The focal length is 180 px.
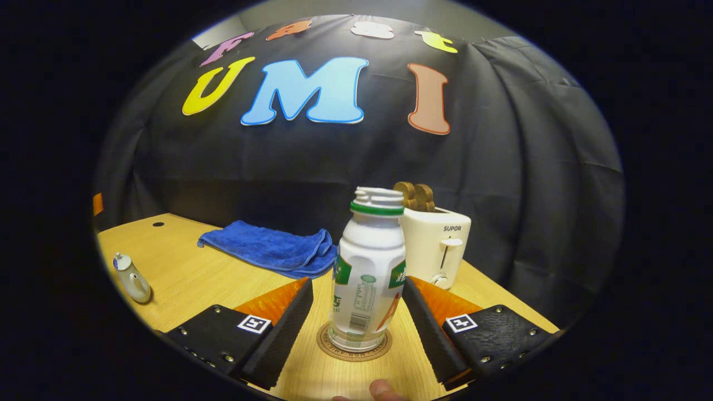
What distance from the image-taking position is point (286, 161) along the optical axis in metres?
0.414

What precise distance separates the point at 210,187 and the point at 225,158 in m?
0.122

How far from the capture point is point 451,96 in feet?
1.397

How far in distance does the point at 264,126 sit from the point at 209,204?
34.0 cm

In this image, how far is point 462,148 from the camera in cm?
45.0

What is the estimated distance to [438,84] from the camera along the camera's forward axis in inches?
16.44

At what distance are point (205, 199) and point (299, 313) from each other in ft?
1.889

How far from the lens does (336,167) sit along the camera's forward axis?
427 mm

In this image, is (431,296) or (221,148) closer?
(431,296)

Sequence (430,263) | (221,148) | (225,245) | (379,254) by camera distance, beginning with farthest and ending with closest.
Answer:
(221,148), (225,245), (430,263), (379,254)

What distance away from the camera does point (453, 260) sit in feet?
0.768

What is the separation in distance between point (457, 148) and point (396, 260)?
502 mm

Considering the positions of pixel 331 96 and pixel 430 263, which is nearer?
pixel 430 263

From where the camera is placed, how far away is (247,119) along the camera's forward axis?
14.80 inches

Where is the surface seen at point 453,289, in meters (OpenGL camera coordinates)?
(0.186, -0.186, -0.272)

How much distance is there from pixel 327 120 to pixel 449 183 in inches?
15.32

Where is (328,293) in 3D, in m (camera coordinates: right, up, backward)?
(-0.047, -0.168, -0.260)

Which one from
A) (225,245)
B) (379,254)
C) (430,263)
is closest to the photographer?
(379,254)

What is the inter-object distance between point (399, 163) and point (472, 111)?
1.219 ft

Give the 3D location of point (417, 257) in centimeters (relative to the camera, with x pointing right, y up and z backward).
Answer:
(8.6, -8.4, -23.3)

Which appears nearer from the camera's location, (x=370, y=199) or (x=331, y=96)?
(x=370, y=199)

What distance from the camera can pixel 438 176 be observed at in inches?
18.03

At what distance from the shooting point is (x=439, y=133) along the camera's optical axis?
0.439m
